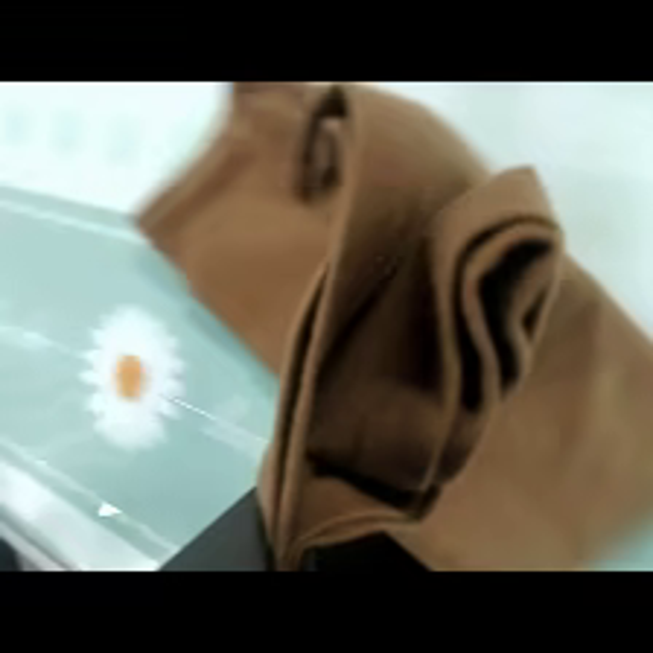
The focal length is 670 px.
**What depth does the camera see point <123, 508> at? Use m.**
0.587 m

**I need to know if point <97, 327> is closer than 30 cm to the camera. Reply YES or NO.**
NO

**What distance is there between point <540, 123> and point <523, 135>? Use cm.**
1.1 cm

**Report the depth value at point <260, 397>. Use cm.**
49.7 cm

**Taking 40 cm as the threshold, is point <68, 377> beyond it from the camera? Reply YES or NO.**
YES

